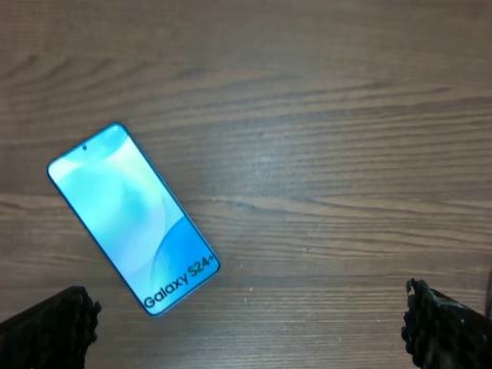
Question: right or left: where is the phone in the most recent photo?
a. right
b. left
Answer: b

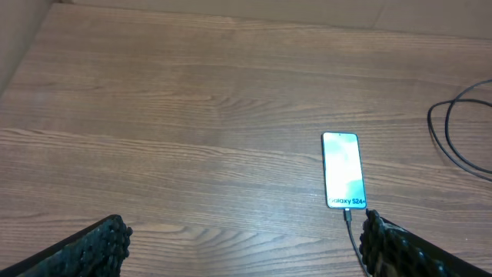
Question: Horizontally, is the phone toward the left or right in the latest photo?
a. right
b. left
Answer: a

